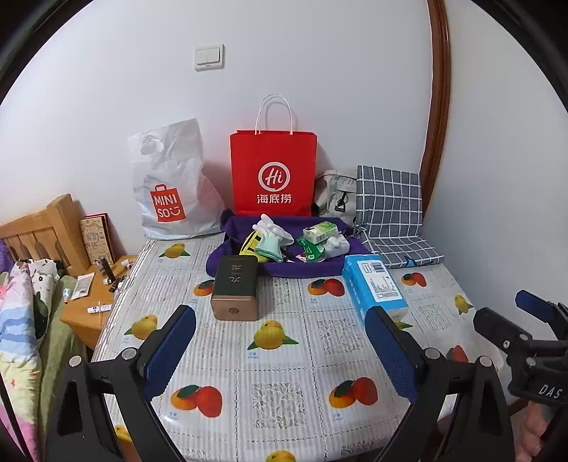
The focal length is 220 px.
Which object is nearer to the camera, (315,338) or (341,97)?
(315,338)

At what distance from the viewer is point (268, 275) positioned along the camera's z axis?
48.1 cm

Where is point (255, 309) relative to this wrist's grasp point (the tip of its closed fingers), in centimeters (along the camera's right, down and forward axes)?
(-4.4, 7.4, 24.1)

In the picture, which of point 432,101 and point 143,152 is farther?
point 432,101

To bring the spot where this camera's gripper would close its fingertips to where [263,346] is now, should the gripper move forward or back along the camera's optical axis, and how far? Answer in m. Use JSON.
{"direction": "forward", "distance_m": 0.219}

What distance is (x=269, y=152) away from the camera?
53.0 centimetres

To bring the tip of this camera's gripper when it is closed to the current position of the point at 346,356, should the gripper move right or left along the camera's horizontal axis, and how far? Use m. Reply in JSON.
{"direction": "right", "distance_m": 0.115}

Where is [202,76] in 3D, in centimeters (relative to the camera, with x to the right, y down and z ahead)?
(-23.3, -50.5, 47.2)

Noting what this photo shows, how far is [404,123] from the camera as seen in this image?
60.8 centimetres

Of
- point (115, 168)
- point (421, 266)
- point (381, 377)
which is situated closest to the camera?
point (381, 377)

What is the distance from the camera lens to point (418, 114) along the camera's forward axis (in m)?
0.58

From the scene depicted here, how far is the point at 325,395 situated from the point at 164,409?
0.26 metres

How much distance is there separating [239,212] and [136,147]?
13.87 inches

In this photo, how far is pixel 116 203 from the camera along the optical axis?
659 mm

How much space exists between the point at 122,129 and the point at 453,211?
119.8 cm

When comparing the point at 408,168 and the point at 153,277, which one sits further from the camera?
the point at 408,168

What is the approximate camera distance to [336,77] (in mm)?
513

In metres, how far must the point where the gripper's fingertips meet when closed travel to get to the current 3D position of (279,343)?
0.26

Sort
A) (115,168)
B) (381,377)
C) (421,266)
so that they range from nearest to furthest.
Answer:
(381,377), (421,266), (115,168)

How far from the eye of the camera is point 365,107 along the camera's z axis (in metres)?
0.57

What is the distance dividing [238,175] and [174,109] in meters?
0.32

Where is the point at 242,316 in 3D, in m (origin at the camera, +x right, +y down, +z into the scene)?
(-0.069, 0.127, 0.382)

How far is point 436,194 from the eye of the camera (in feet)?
2.26

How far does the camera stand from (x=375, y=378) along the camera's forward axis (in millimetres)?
296

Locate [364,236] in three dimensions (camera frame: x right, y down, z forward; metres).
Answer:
(0.232, -0.029, 0.572)

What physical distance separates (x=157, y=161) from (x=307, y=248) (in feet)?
1.39

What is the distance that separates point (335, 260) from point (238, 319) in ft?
0.92
